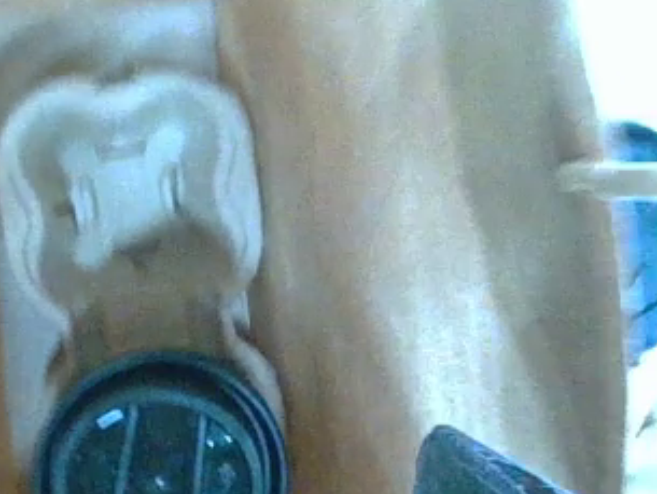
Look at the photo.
For this image, determine the depth of the pulp carrier @ (123, 188).
Options: 0.36 m | 0.50 m
0.36 m
For this image, determine the depth of the spot at (255, 251).
Options: 0.65 m | 0.20 m | 0.36 m
0.36 m
For this image, determine the depth of the spot at (24, 354).
Options: 0.34 m | 0.08 m | 0.13 m | 0.21 m
0.34 m
For this image, determine the depth of the spot at (216, 160).
Options: 0.73 m | 3.02 m | 1.48 m | 0.36 m
0.36 m
For this image, determine the depth of the spot at (642, 430).
Options: 0.47 m | 0.29 m
0.47 m
